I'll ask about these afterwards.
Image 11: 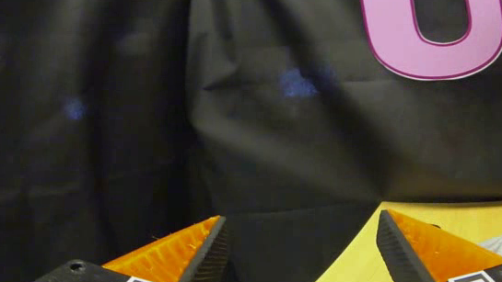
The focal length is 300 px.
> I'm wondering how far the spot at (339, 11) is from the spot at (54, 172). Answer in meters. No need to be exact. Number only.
0.64
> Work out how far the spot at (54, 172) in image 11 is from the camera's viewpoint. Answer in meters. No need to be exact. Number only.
0.39
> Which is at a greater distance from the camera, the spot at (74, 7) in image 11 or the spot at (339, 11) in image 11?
spot at (339, 11) in image 11
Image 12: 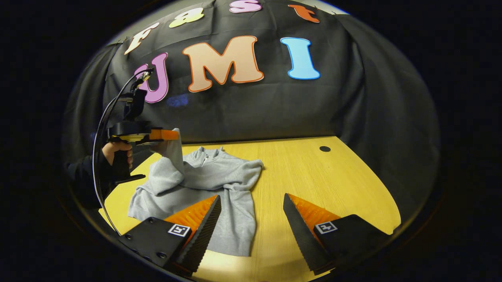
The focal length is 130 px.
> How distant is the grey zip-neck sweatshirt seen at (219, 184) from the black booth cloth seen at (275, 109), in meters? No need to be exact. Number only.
0.45
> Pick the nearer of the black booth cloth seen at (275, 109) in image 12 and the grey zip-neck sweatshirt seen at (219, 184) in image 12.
grey zip-neck sweatshirt
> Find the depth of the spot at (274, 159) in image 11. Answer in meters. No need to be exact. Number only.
0.68
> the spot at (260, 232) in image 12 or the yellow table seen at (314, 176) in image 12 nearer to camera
spot at (260, 232) in image 12
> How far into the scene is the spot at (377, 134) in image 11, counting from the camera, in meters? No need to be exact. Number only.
0.59
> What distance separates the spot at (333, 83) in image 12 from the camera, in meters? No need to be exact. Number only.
0.49
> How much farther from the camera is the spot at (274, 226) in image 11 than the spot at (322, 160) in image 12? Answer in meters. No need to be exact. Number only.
0.28
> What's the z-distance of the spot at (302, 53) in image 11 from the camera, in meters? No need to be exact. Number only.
0.60
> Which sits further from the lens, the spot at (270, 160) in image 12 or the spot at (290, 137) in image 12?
spot at (290, 137) in image 12
